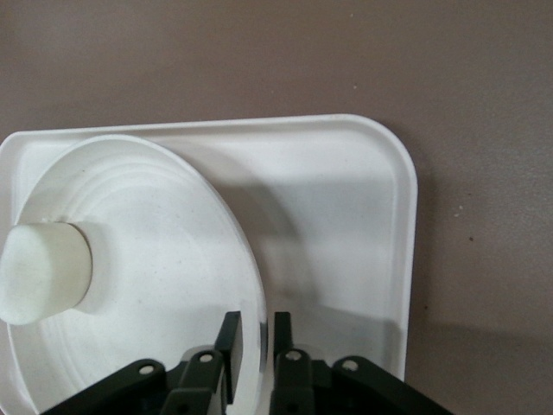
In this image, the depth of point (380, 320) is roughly 154 millimeters.
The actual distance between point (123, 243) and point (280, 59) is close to 145 millimeters.
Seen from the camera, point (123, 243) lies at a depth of 209 millimeters.
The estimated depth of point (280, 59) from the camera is 177 millimeters.
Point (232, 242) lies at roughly 178 millimeters from the camera.
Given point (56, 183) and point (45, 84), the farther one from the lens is point (45, 84).
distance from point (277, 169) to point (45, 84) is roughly 212 millimeters
